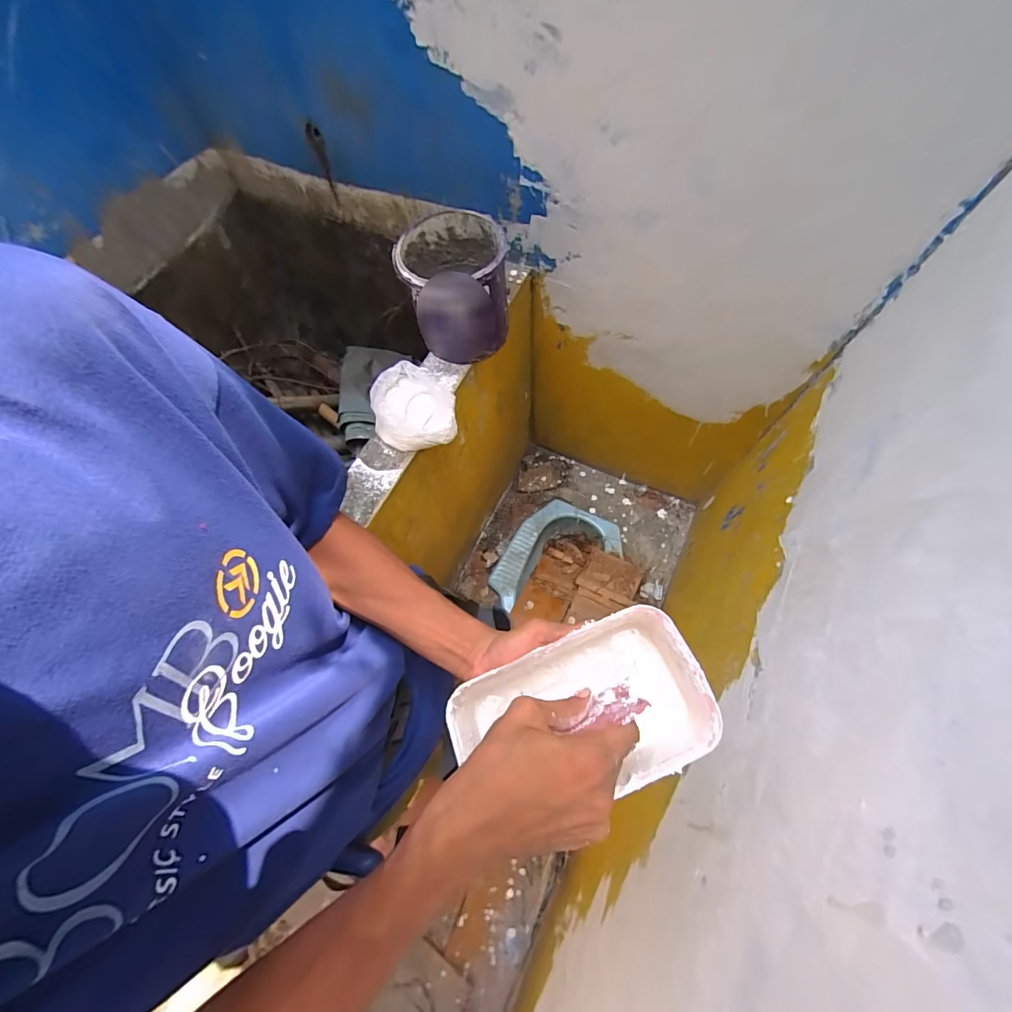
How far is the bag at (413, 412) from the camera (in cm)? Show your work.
Edges: (408, 361), (408, 452)
Physical size ~ 16.3 cm
Apparent size = 452 - 361 = 91 px
Focal length ~ 430 px
Depth = focal length * physical size / apparent size = 430 * 16.3 / 91 = 77.0 cm
